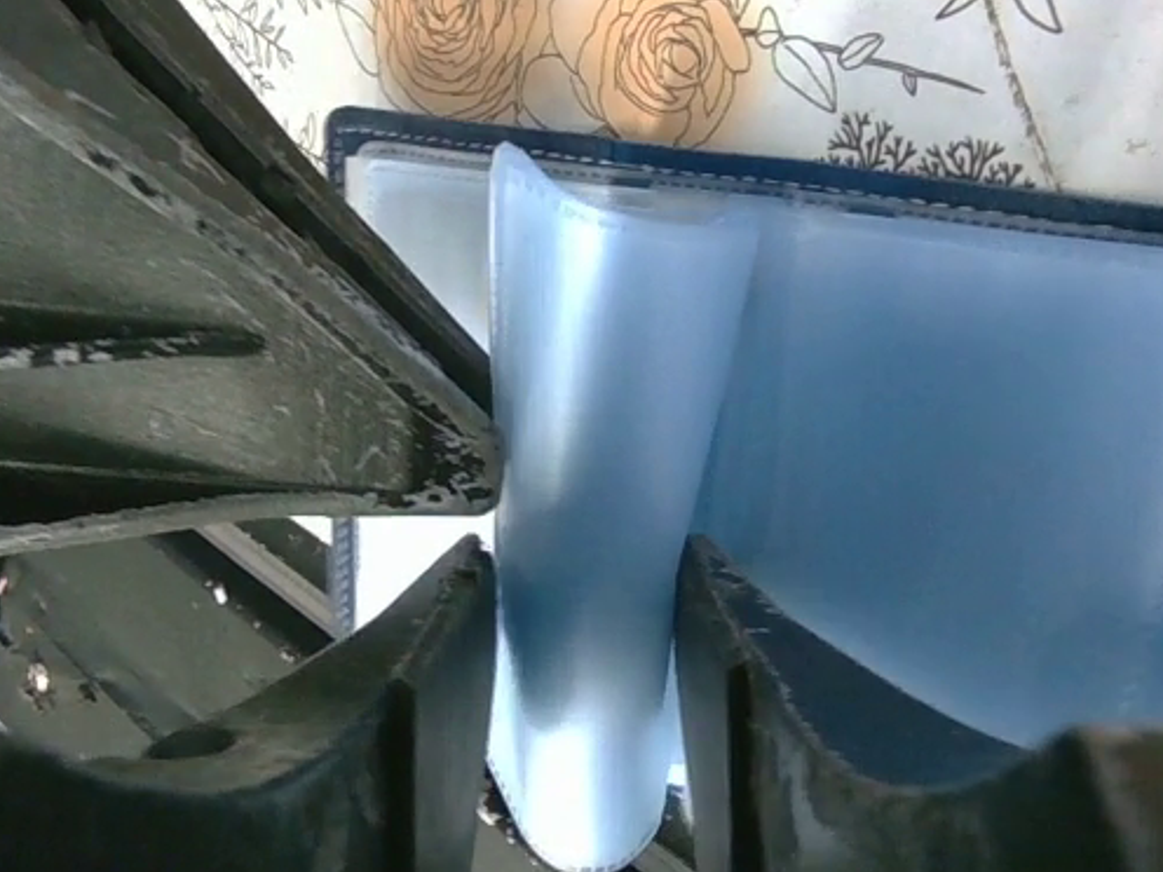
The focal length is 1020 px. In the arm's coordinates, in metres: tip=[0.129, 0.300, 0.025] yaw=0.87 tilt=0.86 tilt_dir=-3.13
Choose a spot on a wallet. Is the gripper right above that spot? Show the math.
Wallet: pixel (1037, 423)
Where the gripper would land: (583, 558)
Error right in the picture ≈ 0.059 m
Error up in the picture ≈ 0.028 m
Picture right, in the arm's axes = (cos(yaw), sin(yaw)) = (cos(0.87), sin(0.87)) = (0.645, 0.764)
Picture up, in the arm's axes = (-sin(yaw), cos(yaw)) = (-0.764, 0.645)
Move = error right * picture right + error up * picture up = 0.059 * (0.645, 0.764) + 0.028 * (-0.764, 0.645) = (0.017, 0.063) m
Goal = tip + move = (0.129, 0.300) + (0.017, 0.063) = (0.146, 0.363) m
Length of the move = sqrt(0.017^2 + 0.063^2) = 0.065 m
Lined up (within 0.02 m)? 0.065 >= 0.02, so no
